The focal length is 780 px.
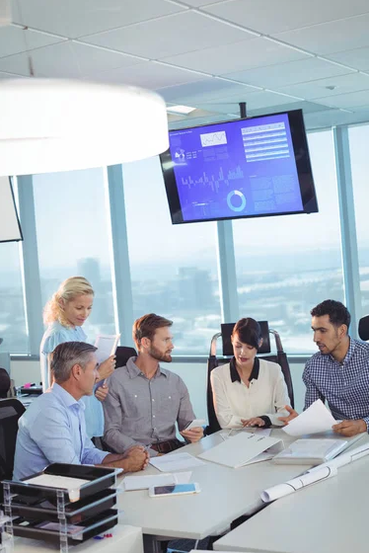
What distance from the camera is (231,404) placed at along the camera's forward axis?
457cm

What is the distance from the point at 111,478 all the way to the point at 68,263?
6.04 meters

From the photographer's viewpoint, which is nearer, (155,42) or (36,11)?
(36,11)

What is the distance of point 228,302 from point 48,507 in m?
5.35

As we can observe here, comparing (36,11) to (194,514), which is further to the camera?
(36,11)

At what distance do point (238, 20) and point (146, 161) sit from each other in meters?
4.37

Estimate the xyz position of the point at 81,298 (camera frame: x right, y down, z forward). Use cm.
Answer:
(-63, 14, 482)

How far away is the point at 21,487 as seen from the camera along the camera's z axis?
2.63 meters

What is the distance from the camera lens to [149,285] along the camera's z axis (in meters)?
8.24

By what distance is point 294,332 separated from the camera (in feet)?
24.9

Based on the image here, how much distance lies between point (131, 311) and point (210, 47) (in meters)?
4.42

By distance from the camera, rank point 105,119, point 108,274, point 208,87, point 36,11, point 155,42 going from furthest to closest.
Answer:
point 108,274 → point 208,87 → point 155,42 → point 36,11 → point 105,119

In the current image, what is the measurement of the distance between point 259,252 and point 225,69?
10.1 ft

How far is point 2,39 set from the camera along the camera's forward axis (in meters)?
3.89

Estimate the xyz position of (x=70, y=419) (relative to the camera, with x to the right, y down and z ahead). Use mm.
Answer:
(-508, 635, 3503)

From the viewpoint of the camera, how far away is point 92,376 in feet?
11.9

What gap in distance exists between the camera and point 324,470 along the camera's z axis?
10.8 ft

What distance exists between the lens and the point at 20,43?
400 cm

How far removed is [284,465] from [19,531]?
139 centimetres

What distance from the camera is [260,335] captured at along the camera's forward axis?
4.68 metres

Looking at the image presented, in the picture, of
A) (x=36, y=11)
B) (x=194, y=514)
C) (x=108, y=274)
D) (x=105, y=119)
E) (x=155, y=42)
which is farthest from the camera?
(x=108, y=274)

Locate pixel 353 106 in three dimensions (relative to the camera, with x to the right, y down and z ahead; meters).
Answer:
(1.40, -1.41, 6.46)

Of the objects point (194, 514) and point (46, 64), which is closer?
point (194, 514)
